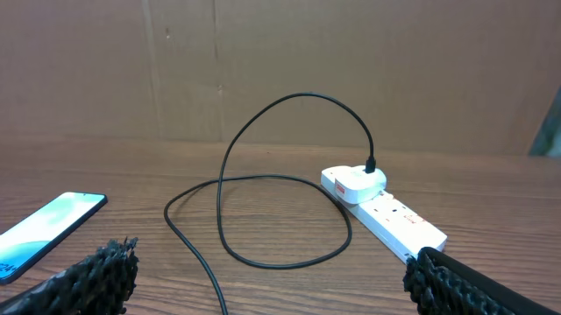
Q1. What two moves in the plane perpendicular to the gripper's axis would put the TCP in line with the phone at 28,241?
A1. Left: 30.5 centimeters; down: 16.5 centimeters.

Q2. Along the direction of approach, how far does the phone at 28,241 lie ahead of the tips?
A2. 19.5 centimeters.

